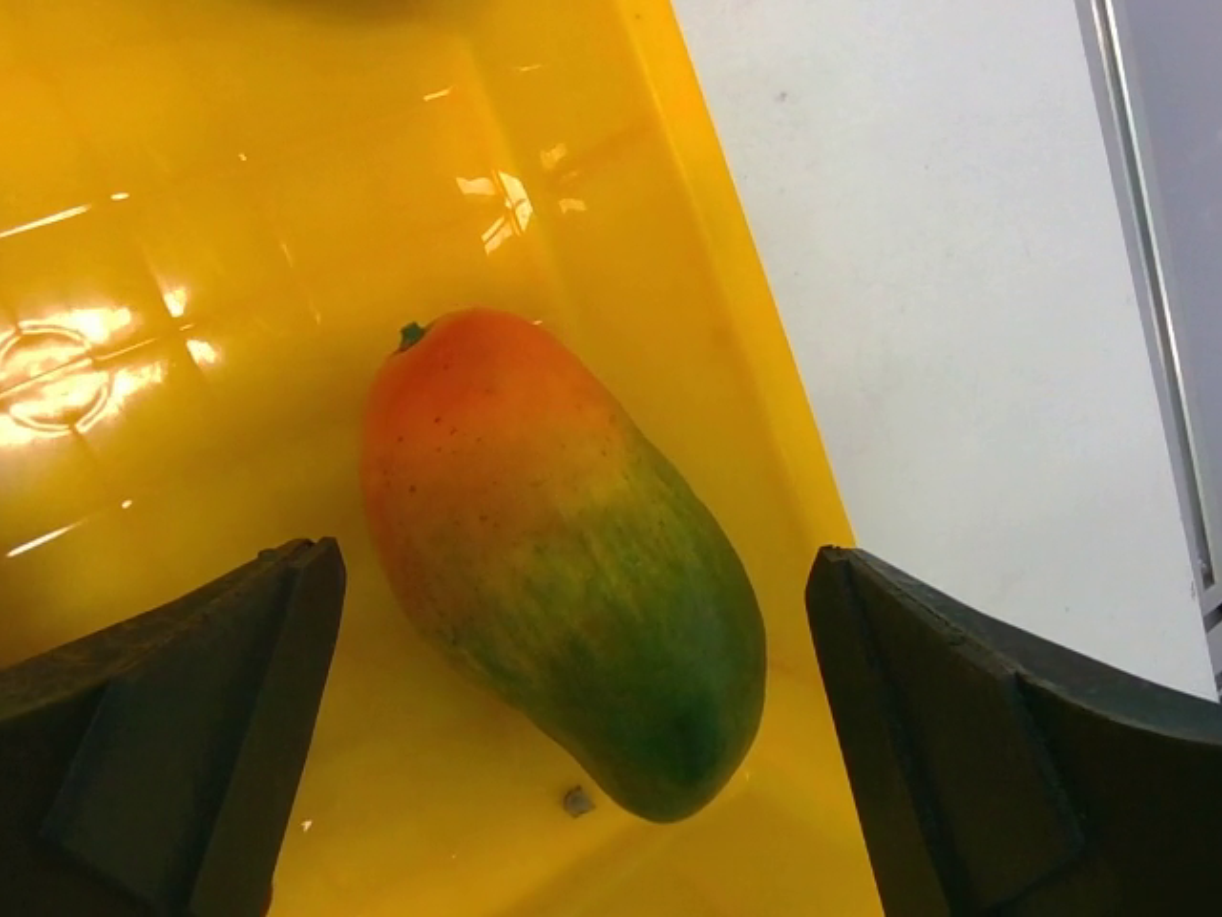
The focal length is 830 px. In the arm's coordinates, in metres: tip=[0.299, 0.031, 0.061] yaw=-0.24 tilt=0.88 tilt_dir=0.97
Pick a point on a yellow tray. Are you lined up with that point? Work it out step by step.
Yellow tray: at (188, 186)
Spot straight below the gripper: (568, 556)
Error right in the picture ≈ -0.064 m
Error up in the picture ≈ 0.073 m
Picture right, in the arm's axes = (cos(yaw), sin(yaw)) = (cos(-0.24), sin(-0.24)) = (0.971, -0.238)
Picture up, in the arm's axes = (-sin(yaw), cos(yaw)) = (0.238, 0.971)
Move = error right × picture right + error up × picture up = -0.064 × (0.971, -0.238) + 0.073 × (0.238, 0.971) = (-0.045, 0.086) m
New position = tip + move = (0.299, 0.031) + (-0.045, 0.086) = (0.254, 0.117) m
Distance to move = √((-0.045)² + 0.086²) = 0.097 m
Lined up (within 0.02 m)? 0.097 ≥ 0.02, so no
